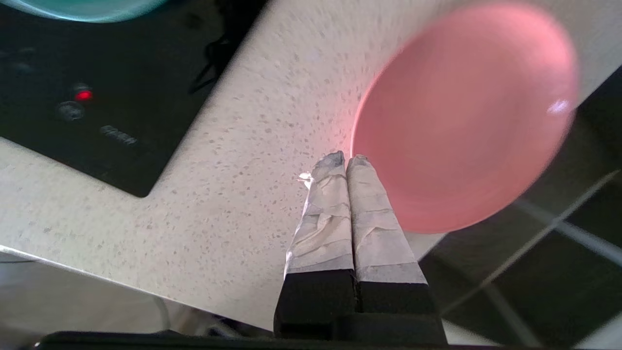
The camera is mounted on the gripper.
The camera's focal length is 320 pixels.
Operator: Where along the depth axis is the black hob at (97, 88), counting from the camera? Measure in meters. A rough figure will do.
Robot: 0.21
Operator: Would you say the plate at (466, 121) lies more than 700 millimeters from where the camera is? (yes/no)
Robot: No.
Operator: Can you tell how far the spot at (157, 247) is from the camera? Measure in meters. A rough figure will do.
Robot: 0.28
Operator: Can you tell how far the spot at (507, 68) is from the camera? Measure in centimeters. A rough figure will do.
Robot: 27
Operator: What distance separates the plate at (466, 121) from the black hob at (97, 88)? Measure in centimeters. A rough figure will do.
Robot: 30
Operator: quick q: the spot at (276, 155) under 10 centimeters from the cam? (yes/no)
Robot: No.
